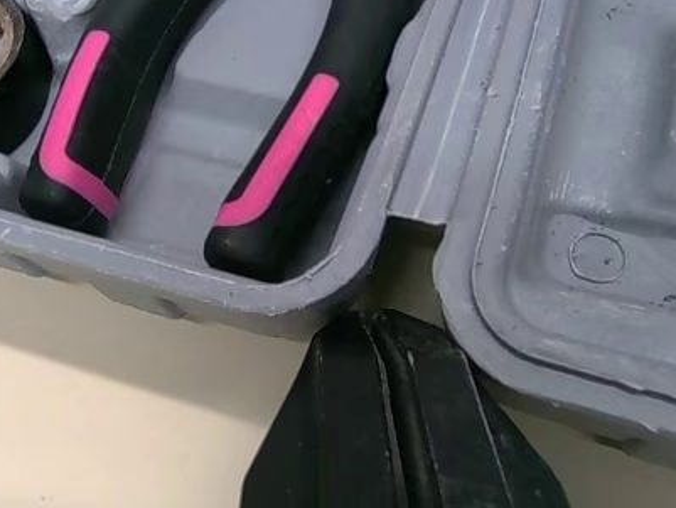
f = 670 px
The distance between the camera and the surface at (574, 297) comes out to 7.9 cm.
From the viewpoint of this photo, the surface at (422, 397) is 7.4 cm away.
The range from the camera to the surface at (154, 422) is 9.8 cm.
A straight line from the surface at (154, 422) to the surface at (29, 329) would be 2.7 cm long.
